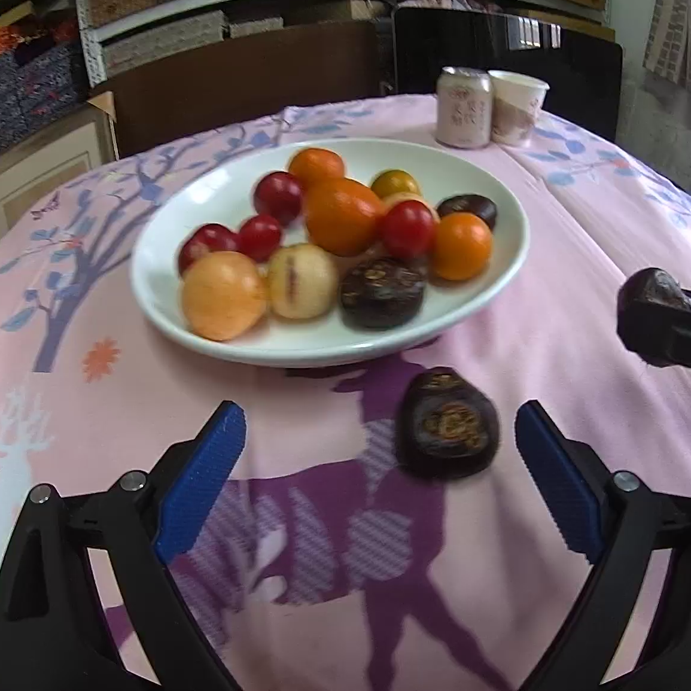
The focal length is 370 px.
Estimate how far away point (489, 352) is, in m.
0.183
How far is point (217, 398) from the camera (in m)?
0.164
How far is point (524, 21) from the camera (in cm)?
85.5
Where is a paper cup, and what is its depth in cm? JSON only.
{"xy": [519, 95], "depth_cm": 34.4}
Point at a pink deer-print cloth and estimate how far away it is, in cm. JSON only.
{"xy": [332, 571], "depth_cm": 11.0}
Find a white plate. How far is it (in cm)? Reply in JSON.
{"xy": [220, 195], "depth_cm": 27.5}
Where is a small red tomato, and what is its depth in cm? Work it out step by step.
Pixel: (406, 230)
Opposite edges: (381, 241), (434, 218)
Size in pixels = sqrt((434 - 381)**2 + (241 - 218)**2) = 58 px
True size ~ 2.9 cm
Depth = focal length * true size / size in pixels = 370 * 2.9 / 58 = 18.5 cm
